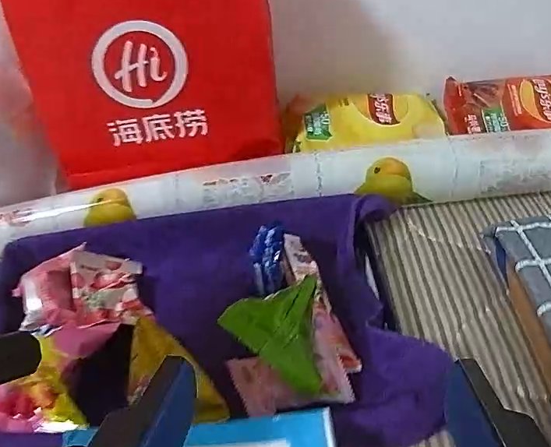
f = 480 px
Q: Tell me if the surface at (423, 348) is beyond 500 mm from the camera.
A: No
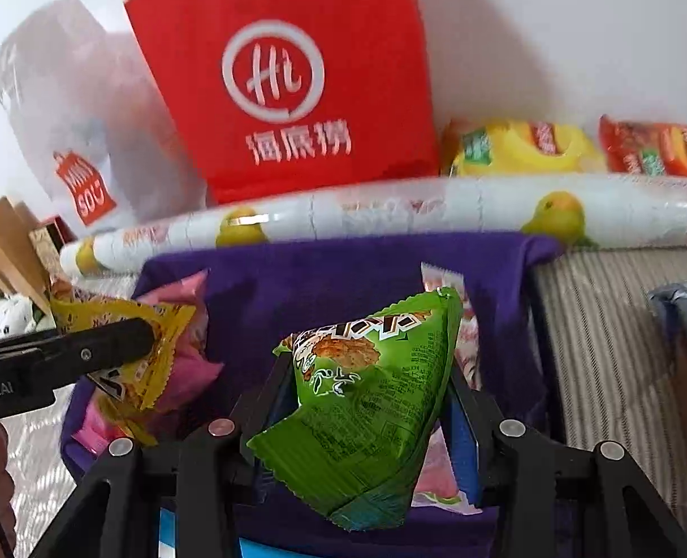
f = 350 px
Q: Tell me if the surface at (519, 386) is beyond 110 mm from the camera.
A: Yes
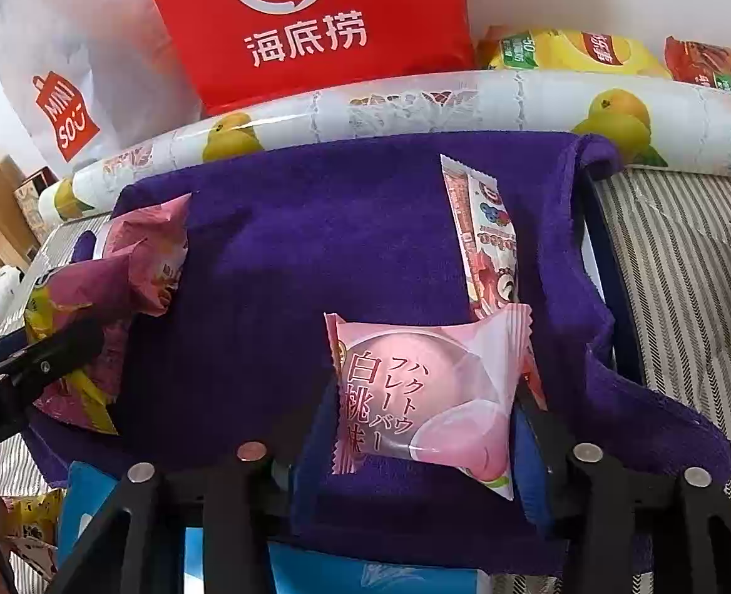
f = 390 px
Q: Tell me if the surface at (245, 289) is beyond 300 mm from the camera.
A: No
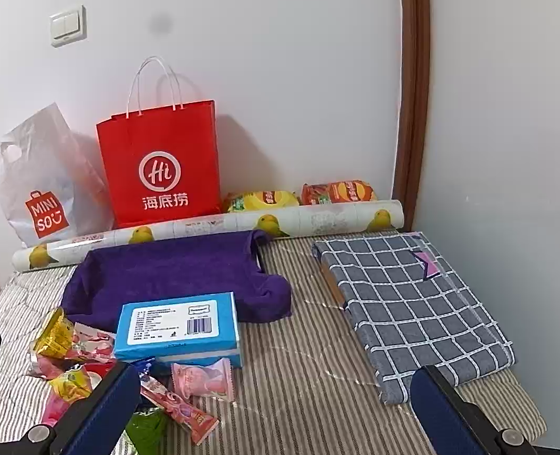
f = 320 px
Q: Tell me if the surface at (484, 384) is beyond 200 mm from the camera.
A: Yes
